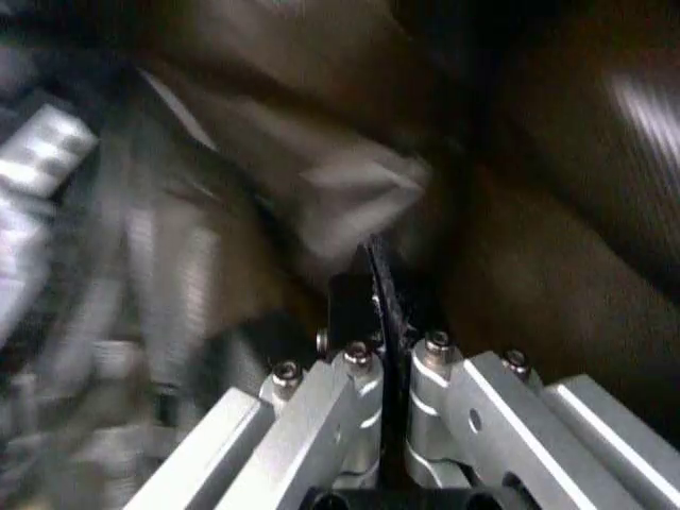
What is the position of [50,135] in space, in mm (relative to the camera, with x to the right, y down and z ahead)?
(-116, -39, 140)

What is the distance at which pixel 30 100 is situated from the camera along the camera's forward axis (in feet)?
0.441

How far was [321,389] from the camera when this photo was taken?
7.7 cm

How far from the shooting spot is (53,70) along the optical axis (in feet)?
0.453

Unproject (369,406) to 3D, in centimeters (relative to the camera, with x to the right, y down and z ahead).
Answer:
(0.9, 2.7, 8.7)

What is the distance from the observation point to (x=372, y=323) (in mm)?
106

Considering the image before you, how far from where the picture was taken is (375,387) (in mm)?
86

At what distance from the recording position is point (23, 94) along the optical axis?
0.133 m

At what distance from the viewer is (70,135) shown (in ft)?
0.477

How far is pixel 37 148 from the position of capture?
0.137 m

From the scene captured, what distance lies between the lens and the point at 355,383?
0.085 meters

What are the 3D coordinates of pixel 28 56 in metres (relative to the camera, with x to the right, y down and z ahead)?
(-0.119, -0.060, 0.133)
